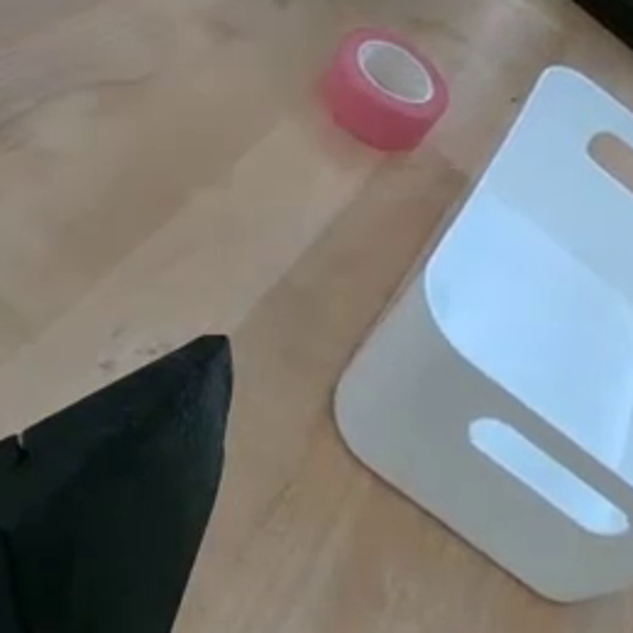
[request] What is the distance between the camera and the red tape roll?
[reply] around 40.3 centimeters
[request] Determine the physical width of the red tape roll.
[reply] around 5.7 centimeters
